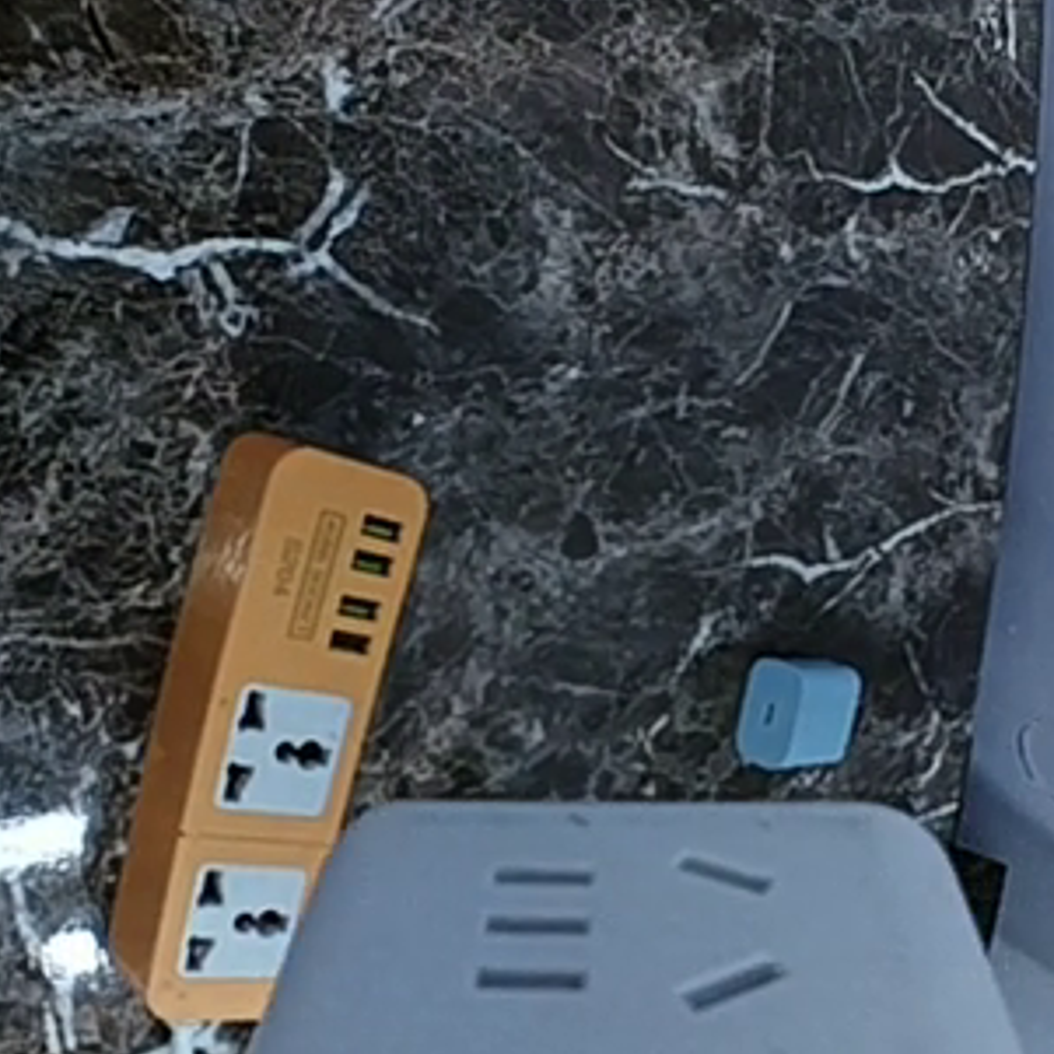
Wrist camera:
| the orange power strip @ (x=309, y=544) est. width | 55 mm |
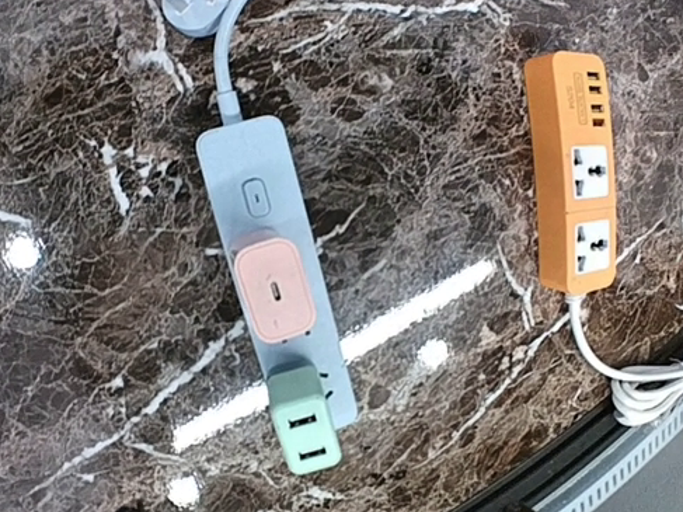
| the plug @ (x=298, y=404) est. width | 25 mm |
